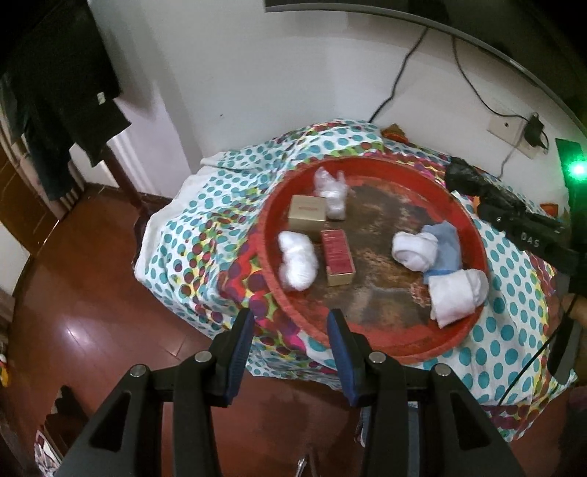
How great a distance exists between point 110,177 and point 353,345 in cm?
191.2

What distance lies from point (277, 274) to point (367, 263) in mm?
119

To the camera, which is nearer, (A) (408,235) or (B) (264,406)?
(A) (408,235)

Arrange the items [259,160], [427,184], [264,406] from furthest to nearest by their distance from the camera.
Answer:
[264,406], [259,160], [427,184]

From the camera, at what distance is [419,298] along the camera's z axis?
250 mm

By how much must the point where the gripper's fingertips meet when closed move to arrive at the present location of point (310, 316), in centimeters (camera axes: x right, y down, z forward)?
(2.3, 3.7, 11.8)

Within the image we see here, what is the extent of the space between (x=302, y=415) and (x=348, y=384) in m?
0.804

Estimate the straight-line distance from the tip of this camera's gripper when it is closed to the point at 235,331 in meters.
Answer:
0.043

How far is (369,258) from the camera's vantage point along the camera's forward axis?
286 mm

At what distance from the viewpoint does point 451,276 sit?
0.208 metres

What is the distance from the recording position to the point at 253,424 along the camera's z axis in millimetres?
651

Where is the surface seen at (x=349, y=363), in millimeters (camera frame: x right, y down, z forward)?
(22, 41, 75)

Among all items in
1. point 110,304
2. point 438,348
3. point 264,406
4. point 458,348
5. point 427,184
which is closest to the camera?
point 438,348

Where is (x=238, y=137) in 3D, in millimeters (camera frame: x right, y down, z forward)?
(-169, -382, 657)

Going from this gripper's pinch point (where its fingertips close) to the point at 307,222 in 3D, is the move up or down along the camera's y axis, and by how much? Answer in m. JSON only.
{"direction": "up", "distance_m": 0.073}

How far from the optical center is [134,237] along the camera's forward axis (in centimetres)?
115.2

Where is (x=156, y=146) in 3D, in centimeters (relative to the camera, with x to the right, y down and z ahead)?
(-61.2, -49.0, 82.0)

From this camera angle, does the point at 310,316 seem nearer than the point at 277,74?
Yes

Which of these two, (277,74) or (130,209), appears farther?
(130,209)

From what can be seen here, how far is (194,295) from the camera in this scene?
0.401 m

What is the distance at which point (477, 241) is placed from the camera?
249 millimetres

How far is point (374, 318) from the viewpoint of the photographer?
9.51 inches

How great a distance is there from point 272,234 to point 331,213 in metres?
0.090

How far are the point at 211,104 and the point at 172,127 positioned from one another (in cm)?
24.7

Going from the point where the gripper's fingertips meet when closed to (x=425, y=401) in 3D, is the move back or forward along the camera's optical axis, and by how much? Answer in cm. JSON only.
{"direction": "back", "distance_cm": 7.3}

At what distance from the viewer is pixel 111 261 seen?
42.10 inches

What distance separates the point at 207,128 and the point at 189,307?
1.964ft
